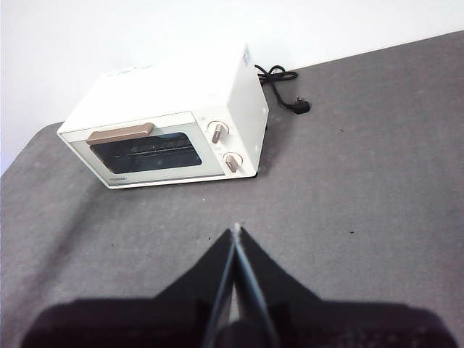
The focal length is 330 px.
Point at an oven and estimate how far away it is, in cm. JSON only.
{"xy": [166, 119], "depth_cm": 55.7}
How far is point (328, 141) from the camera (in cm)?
67.2
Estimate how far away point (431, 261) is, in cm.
45.2
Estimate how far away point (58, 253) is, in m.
0.70
